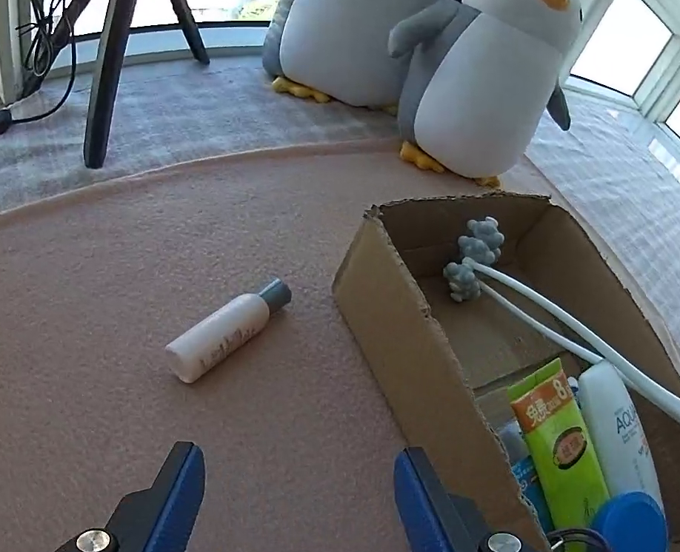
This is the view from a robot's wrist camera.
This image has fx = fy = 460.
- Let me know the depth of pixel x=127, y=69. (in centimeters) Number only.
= 37.0
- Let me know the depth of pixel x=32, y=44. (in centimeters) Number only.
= 25.8
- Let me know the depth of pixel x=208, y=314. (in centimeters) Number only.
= 22.7
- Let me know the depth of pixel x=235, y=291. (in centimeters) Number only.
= 24.1
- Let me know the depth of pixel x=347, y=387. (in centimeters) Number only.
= 22.5
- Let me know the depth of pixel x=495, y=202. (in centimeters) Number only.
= 26.8
